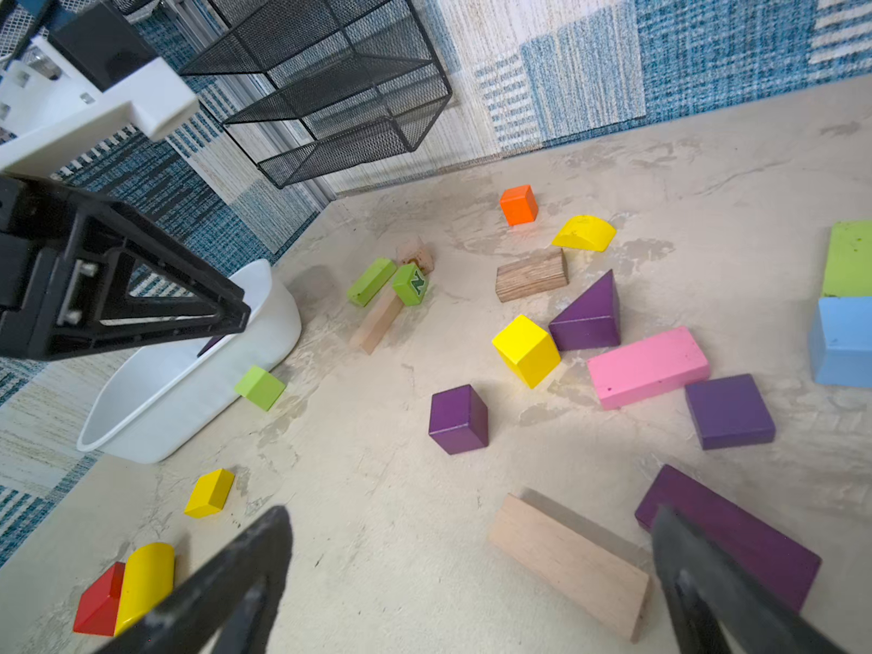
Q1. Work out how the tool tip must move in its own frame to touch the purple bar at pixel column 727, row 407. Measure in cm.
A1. 12.5 right, then 2.8 down, then 8.4 forward

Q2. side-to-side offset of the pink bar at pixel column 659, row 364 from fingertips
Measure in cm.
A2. 10.6 right

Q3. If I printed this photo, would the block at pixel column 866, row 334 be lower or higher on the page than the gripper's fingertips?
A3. higher

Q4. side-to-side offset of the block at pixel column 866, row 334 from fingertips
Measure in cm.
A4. 17.1 right

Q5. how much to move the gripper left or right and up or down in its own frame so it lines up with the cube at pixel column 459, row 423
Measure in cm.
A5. 1.0 left, then 6.5 down

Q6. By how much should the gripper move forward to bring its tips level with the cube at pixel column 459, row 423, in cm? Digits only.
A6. 11.6

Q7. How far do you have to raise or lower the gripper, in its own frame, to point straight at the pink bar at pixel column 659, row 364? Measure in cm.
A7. 2.6 down

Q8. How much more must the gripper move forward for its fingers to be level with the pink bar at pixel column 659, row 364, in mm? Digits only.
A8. 118

